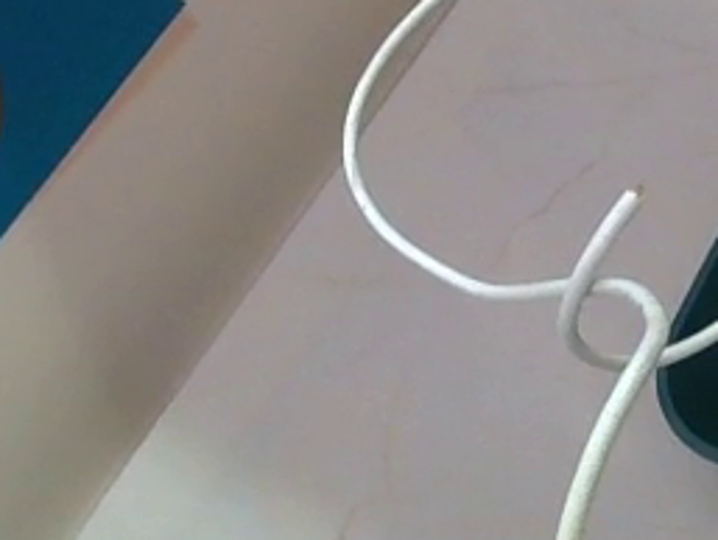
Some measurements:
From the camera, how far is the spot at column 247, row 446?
Approximately 68.4 cm

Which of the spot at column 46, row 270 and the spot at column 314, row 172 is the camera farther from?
The spot at column 314, row 172

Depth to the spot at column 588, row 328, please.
Approximately 58.0 cm

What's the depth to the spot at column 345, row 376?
Approximately 66.7 cm

